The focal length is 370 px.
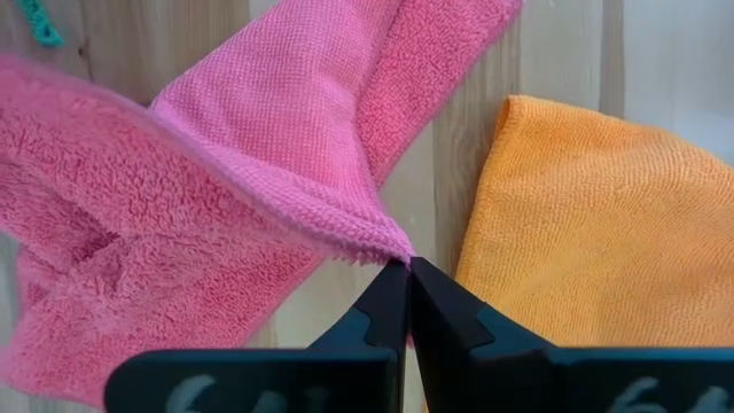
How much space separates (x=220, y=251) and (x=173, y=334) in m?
0.050

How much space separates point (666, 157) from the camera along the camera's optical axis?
175 millimetres

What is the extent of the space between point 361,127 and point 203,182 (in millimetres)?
74

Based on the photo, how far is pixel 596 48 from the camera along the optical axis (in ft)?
0.628

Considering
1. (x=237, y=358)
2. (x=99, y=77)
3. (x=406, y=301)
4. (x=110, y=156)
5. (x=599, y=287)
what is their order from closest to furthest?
(x=237, y=358), (x=406, y=301), (x=110, y=156), (x=99, y=77), (x=599, y=287)

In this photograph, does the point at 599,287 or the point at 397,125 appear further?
the point at 599,287

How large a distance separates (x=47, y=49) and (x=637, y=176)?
11.11 inches

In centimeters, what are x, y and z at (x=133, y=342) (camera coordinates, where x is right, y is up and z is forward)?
(-11.0, -6.1, 17.1)

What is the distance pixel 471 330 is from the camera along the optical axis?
6.4cm

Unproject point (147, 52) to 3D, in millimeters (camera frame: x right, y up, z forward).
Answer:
(-106, 75, 175)

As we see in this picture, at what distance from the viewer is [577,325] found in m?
0.208

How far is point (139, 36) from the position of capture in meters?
0.173

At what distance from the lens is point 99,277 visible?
0.162 meters

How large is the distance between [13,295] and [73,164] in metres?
0.090

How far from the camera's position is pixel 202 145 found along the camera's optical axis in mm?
147

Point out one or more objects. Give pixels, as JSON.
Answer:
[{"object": "pink towel", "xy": [384, 247]}]

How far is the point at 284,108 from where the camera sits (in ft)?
0.512

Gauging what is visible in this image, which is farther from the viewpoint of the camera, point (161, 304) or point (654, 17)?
point (654, 17)
